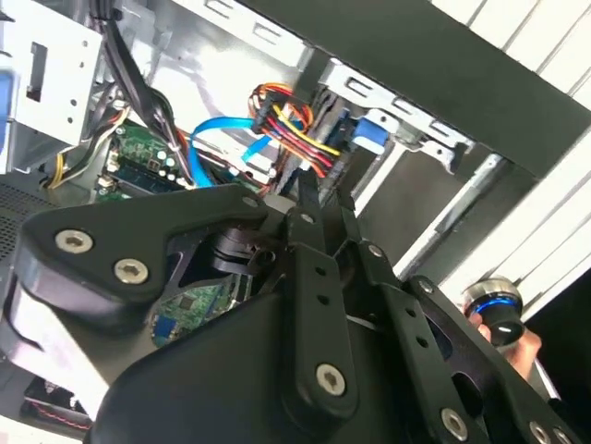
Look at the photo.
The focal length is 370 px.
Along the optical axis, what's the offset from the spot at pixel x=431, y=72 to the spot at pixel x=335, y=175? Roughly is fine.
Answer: 4 centimetres
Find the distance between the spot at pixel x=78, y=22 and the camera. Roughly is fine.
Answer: 17 centimetres
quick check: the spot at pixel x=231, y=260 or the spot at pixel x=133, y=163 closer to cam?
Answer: the spot at pixel x=231, y=260
